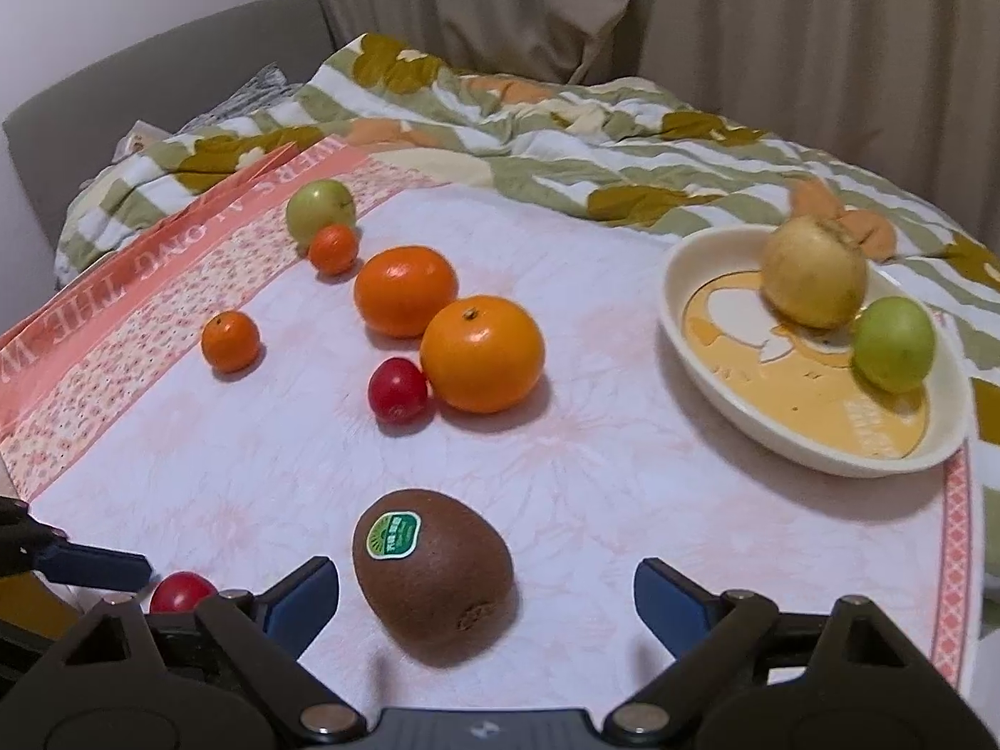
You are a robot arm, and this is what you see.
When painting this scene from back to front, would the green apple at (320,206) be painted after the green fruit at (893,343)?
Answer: No.
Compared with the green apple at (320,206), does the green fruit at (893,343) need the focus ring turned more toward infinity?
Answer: No.
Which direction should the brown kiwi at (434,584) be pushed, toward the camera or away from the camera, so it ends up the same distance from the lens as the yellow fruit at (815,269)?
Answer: Away from the camera.
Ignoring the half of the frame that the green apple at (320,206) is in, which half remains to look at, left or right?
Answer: Right.
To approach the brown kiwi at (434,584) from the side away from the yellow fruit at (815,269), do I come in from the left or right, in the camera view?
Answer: Left.
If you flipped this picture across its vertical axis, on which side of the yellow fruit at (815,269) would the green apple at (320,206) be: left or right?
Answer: Right.
